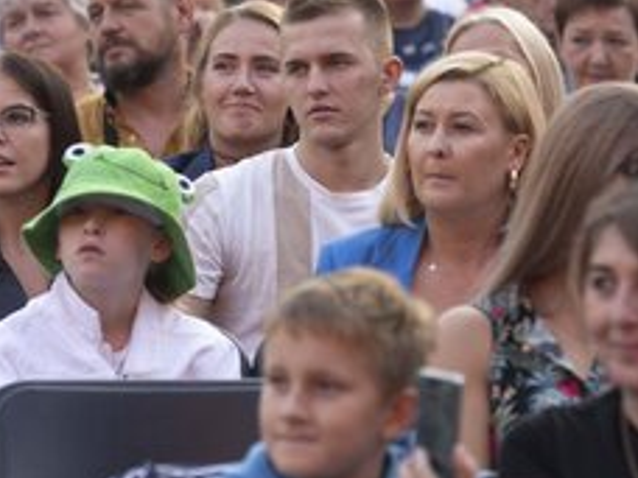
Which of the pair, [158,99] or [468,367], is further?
[158,99]

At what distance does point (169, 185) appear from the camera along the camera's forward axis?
13289mm

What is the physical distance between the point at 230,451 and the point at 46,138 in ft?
9.68

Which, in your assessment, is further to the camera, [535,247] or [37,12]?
[37,12]

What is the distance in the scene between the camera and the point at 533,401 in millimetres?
11668

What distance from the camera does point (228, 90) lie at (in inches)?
656

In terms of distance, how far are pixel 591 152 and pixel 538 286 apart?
0.26m

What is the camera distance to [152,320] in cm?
1344

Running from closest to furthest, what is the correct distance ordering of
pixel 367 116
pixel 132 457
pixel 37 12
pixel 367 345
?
pixel 367 345, pixel 132 457, pixel 367 116, pixel 37 12

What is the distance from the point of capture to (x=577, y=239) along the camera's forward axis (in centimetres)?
1076

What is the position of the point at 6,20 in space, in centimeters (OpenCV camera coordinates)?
(-87, -61, 1913)

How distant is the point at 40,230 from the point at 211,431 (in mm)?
1517

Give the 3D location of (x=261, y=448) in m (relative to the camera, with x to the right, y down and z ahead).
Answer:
(-0.09, 0.32, 10.50)

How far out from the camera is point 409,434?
34.7 feet

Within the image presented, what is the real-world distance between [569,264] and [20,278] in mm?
3418

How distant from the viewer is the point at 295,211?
49.8 ft

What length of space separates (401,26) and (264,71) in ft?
21.0

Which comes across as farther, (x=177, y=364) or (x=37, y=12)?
(x=37, y=12)

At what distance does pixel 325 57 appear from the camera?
15.3 m

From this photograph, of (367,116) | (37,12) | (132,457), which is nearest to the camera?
(132,457)

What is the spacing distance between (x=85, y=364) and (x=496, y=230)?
2.85 feet

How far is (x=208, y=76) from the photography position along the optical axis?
16.8m

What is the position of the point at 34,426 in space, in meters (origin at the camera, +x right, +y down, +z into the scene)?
(-0.49, 0.33, 11.99)
